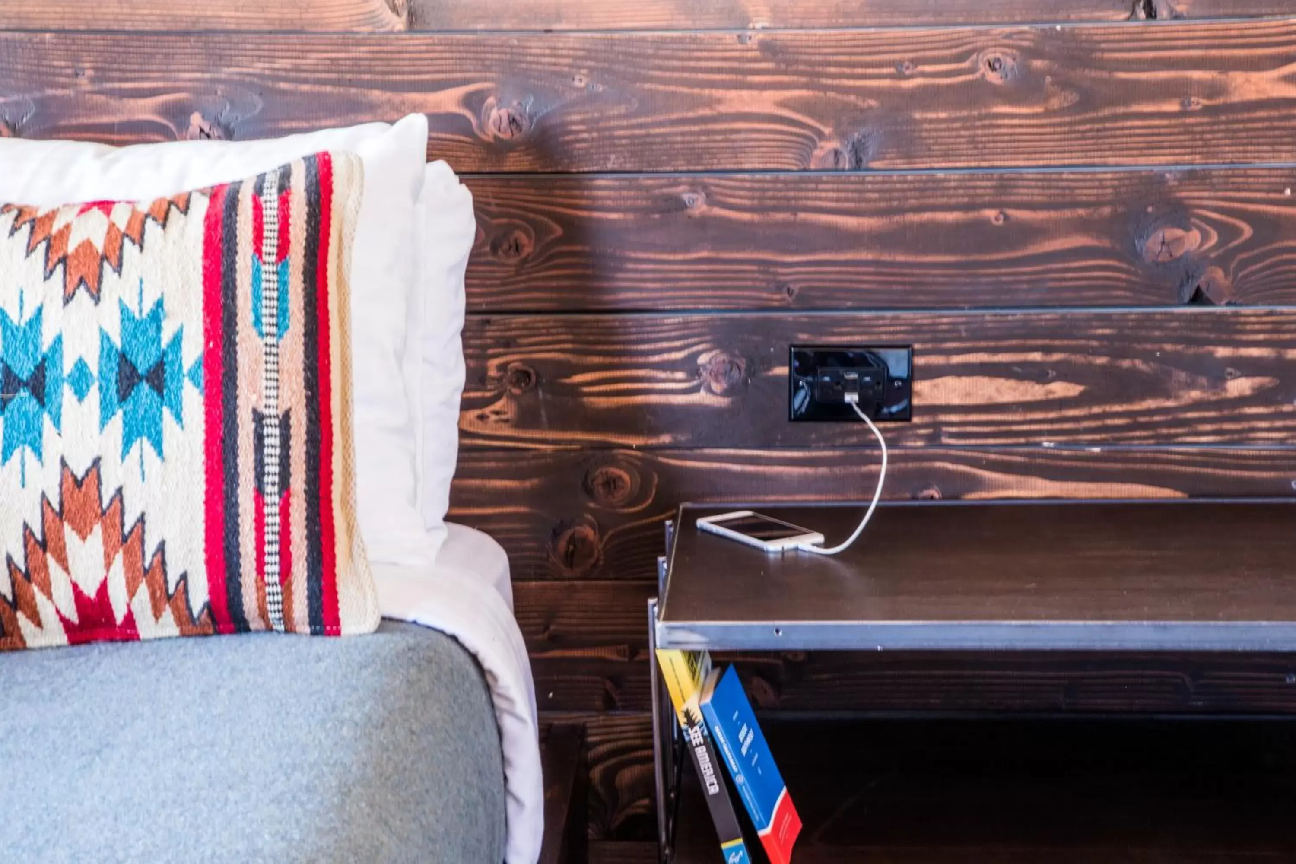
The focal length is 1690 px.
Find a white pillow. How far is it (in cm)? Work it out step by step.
Pixel: (442, 331)
Opposite edges: (434, 530), (445, 165)
Size in the image = √((445 − 434)² + (530 − 165)²) = 365 px
True size ≈ 31.0 cm
Depth = focal length × true size / size in the image = 1690 × 31.0 / 365 = 143.5 cm
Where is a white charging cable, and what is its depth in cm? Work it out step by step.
Pixel: (875, 493)
Opposite edges: (836, 553), (876, 424)
Size in the image = √((876 − 836)² + (553 − 424)²) = 135 px
True size ≈ 12.0 cm
Depth = focal length × true size / size in the image = 1690 × 12.0 / 135 = 150.2 cm
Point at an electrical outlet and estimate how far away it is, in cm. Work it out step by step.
Pixel: (850, 380)
Opposite edges: (788, 384), (913, 381)
Size in the image = √((913 − 788)² + (384 − 381)²) = 125 px
True size ≈ 11.5 cm
Depth = focal length × true size / size in the image = 1690 × 11.5 / 125 = 155.5 cm
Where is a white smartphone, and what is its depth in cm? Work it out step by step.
Pixel: (760, 530)
Opposite edges: (697, 519), (822, 541)
Size in the image = √((822 − 697)² + (541 − 519)²) = 127 px
True size ≈ 11.1 cm
Depth = focal length × true size / size in the image = 1690 × 11.1 / 127 = 147.7 cm
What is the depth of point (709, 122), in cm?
153.5
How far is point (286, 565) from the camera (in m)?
1.238
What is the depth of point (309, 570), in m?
1.242
